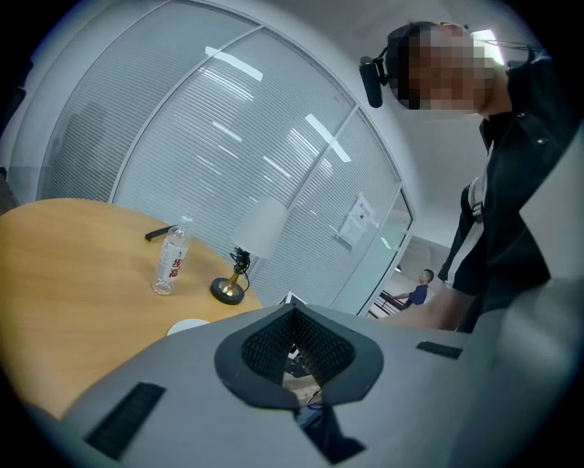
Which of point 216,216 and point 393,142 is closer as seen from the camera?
point 216,216

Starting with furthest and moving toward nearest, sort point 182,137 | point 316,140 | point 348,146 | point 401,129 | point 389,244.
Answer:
point 389,244 > point 401,129 > point 348,146 > point 316,140 > point 182,137

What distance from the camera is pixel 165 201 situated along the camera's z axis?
0.62 meters

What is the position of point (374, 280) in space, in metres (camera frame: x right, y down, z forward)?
(1.205, 0.655, 1.794)

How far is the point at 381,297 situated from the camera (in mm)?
2145

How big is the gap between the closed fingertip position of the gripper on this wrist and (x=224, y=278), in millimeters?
501

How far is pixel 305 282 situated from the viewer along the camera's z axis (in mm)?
1225

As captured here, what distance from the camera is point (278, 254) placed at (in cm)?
103.1

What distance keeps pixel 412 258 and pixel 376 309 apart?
1.66m

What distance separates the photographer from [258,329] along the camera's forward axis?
6.8 centimetres

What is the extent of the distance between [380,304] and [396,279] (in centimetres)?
166.7

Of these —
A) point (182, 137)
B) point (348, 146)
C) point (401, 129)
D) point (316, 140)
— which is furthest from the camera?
point (401, 129)

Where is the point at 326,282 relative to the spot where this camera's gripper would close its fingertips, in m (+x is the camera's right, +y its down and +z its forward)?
(0.336, 0.431, 1.231)

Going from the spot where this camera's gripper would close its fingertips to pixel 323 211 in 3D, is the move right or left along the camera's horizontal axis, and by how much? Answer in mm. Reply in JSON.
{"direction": "right", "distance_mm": 242}

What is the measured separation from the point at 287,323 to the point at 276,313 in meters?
0.01

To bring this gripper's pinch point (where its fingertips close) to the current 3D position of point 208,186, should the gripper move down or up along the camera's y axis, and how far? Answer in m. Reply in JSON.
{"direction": "up", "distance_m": 0.339}

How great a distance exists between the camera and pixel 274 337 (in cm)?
7.8

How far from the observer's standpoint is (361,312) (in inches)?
75.45

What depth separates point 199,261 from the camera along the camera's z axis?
54.3 cm

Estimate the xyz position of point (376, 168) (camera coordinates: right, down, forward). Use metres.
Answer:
(0.857, -0.684, 1.197)

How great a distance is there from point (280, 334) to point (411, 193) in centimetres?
234.5

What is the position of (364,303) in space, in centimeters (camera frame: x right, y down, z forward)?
(113.4, 106.3, 189.6)

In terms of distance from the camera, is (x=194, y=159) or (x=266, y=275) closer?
(x=194, y=159)

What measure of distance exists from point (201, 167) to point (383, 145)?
1.64 metres

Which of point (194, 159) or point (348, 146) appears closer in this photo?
point (194, 159)

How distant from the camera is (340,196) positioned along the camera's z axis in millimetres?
1109

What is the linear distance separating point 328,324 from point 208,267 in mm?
633
